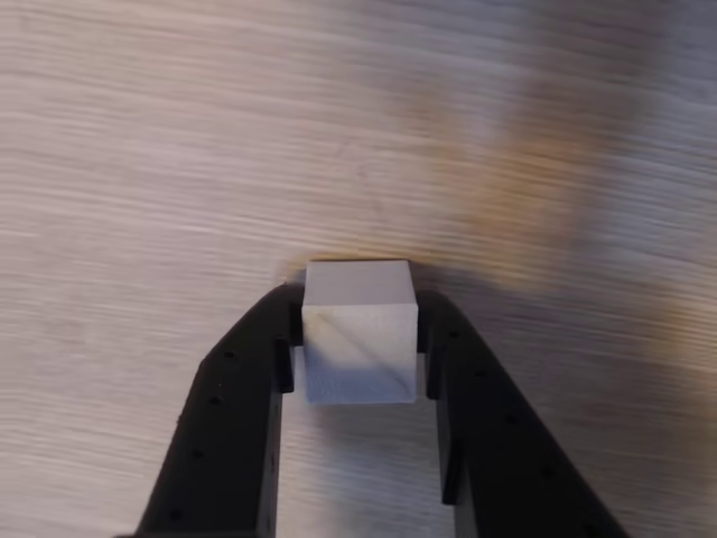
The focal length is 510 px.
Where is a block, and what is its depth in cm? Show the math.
Location: (359, 325)
Opposite edges: (359, 261), (359, 404)
Apparent size = 404 - 261 = 143 px
Real size ≈ 3.5 cm
Distance = focal length * real size / apparent size = 510 * 3.5 / 143 = 12.5 cm
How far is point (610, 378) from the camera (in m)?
0.136
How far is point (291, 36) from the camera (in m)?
0.112
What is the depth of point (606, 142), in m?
0.116
